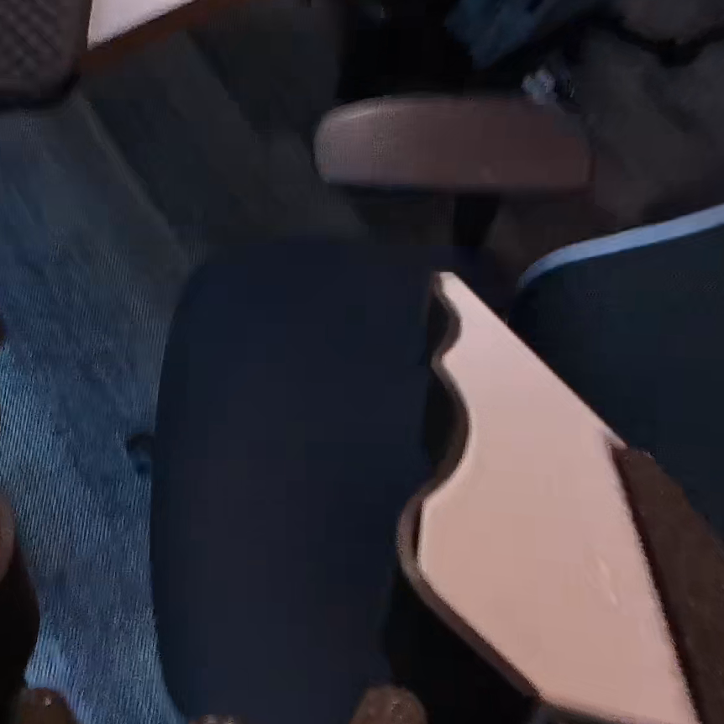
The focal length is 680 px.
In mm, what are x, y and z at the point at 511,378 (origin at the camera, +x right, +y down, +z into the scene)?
(20, 2, 109)

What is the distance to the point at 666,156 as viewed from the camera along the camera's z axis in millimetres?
1443

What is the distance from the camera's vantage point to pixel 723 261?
485 millimetres

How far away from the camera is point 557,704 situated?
67 millimetres

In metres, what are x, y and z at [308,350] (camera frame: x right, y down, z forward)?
(-0.065, -0.011, 0.713)

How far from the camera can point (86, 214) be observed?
1.20m

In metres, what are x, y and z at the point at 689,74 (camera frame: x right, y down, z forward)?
(0.616, -0.573, 1.510)

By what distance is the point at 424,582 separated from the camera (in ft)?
0.25

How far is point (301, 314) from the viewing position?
723 mm

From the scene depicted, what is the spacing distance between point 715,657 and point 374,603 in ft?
2.01

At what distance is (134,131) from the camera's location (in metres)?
1.26

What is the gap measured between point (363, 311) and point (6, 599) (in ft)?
2.22

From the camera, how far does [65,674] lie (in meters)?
0.97

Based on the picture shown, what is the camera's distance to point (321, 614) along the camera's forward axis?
2.107ft
